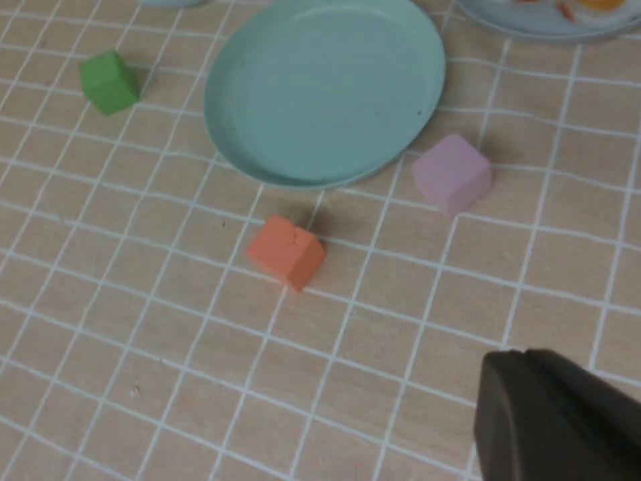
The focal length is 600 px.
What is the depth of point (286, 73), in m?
0.49
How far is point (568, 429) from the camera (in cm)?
8.0
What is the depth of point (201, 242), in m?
0.46
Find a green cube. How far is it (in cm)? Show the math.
Position in the image: (109, 81)
Endpoints: (84, 92), (132, 72)
Apparent size = sqrt((132 - 84)^2 + (92 - 72)^2) = 52 px
True size: about 4.6 cm
Depth = focal length * true size / apparent size = 600 * 4.6 / 52 = 53.1 cm
